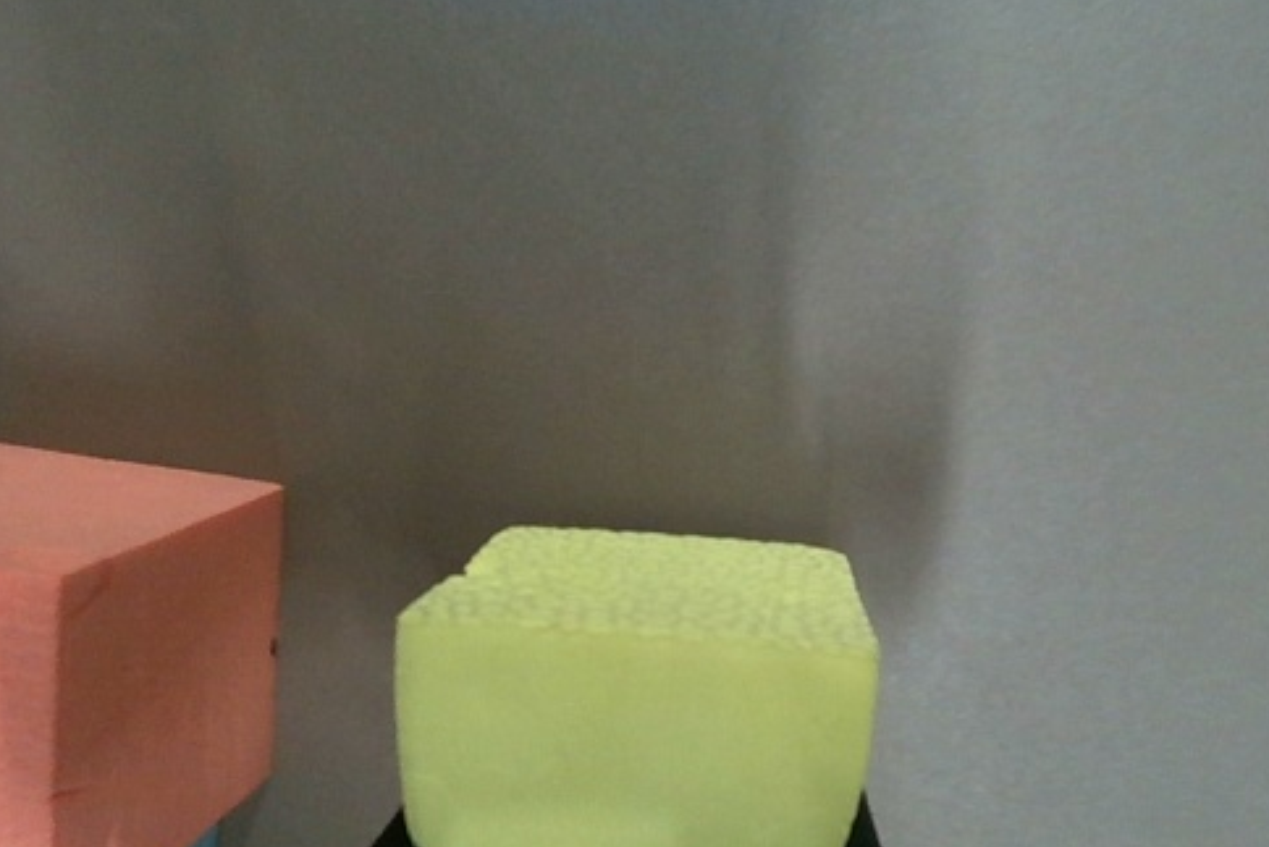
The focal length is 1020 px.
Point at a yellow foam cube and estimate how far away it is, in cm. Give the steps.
Location: (638, 711)
Opposite edges: (405, 802), (856, 802)
Size in the image = 856 - 405 = 451 px
Actual size ≈ 5.5 cm
Distance = focal length · actual size / size in the image = 1020 · 5.5 / 451 = 12.4 cm
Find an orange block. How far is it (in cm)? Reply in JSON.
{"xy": [66, 612], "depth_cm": 13.1}
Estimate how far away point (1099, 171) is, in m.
0.172
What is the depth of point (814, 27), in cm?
17.0
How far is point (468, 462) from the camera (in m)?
0.186
